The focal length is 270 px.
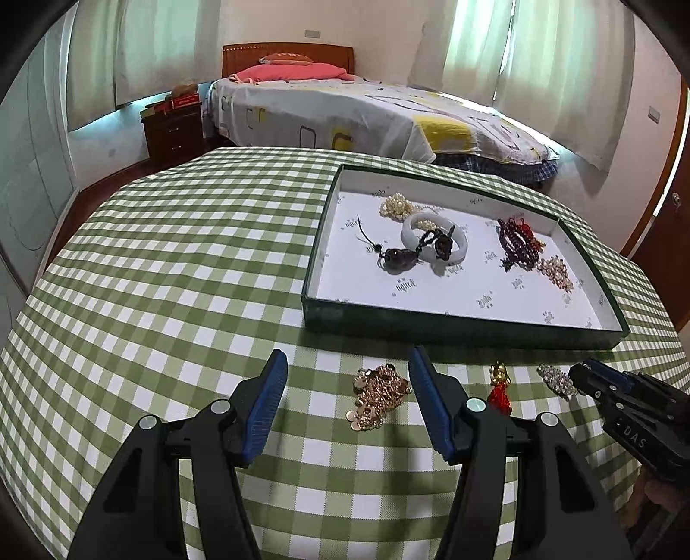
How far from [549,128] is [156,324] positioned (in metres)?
1.897

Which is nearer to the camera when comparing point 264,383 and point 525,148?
point 264,383

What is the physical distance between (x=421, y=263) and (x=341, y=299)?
85mm

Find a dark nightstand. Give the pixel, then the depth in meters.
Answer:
[173,129], 1.320 meters

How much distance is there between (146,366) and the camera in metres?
0.136

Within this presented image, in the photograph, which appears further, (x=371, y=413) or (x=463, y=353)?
(x=463, y=353)

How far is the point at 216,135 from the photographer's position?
5.734ft

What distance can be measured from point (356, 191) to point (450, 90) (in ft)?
6.183

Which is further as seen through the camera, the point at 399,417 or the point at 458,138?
the point at 458,138

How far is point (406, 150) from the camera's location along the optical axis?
1.654 feet

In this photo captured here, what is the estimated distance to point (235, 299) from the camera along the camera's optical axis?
7.30 inches

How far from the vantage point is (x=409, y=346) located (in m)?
0.173

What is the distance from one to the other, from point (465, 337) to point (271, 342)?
12.9cm

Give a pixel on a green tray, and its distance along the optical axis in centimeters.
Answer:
(465, 331), 15.9 centimeters

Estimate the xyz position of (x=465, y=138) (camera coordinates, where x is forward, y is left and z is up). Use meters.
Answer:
(0.559, -0.302, 0.389)

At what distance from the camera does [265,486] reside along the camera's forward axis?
104mm

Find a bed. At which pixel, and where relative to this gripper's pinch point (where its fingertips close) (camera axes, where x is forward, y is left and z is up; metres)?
[366,111], offset (0.410, -0.044, 0.466)

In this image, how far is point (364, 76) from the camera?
2.032 m

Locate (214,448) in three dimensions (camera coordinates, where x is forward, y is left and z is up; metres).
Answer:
(0.056, 0.037, -0.044)

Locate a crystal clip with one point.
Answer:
(556, 379)

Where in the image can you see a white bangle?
(461, 245)

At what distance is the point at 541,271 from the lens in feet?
0.823
